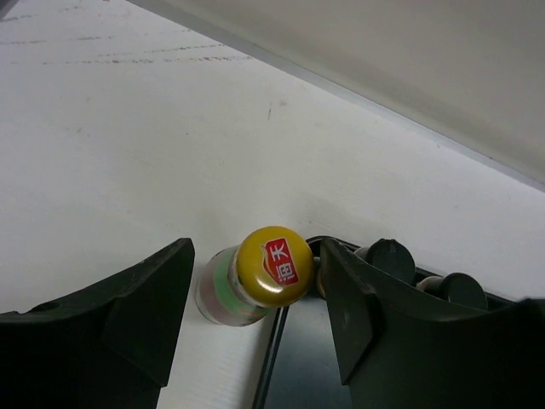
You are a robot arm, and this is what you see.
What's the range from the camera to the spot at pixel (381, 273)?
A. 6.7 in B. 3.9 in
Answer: B
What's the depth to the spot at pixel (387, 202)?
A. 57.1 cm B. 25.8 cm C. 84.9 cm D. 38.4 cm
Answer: D
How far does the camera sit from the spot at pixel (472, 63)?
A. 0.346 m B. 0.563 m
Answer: A
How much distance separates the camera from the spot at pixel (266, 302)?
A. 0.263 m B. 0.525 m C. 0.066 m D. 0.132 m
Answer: D
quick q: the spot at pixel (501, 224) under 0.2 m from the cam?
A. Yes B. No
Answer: B
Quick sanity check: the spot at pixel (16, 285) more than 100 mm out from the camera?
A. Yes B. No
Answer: A
